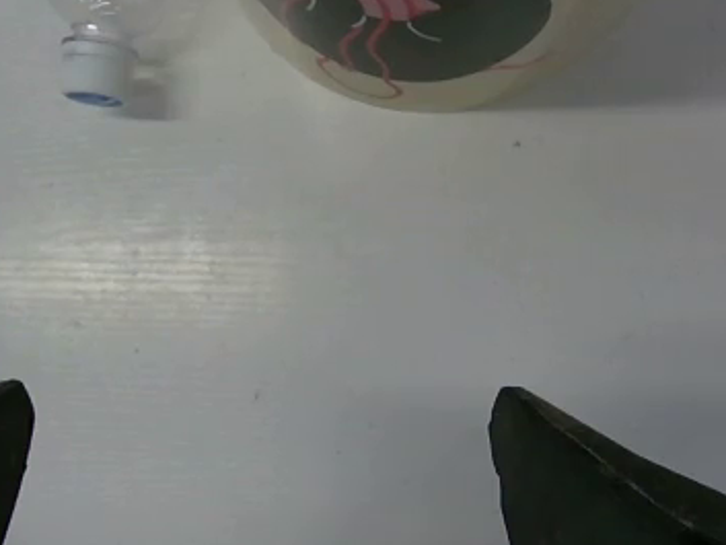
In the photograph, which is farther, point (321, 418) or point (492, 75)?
point (321, 418)

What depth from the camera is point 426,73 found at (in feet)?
1.014

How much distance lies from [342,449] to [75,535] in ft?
0.433

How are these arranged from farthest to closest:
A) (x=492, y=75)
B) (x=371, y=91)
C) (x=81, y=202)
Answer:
(x=81, y=202) → (x=371, y=91) → (x=492, y=75)

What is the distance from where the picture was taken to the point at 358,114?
1.196 ft

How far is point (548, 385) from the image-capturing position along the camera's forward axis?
356 millimetres

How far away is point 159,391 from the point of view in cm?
36.2

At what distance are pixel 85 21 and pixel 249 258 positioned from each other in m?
0.136

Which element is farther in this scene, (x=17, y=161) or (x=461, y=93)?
(x=17, y=161)

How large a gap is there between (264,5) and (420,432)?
189 millimetres

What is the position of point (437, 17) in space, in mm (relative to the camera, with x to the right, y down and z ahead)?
(22, -79, 255)

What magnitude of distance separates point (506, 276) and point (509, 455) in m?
0.220

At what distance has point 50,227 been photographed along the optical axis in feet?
1.208

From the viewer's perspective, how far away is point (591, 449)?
4.38 inches

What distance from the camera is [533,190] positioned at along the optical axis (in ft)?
1.181

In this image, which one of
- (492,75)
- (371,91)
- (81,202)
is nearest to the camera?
(492,75)

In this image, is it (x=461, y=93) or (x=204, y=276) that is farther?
(x=204, y=276)

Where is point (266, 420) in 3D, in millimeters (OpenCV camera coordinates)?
(-44, 67, 359)

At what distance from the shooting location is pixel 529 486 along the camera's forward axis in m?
0.129

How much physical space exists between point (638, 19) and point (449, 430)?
195mm

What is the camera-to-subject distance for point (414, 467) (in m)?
0.356

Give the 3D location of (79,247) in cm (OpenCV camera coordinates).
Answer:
(-13.2, -1.2, 36.7)

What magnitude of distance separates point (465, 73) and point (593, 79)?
8.0 cm
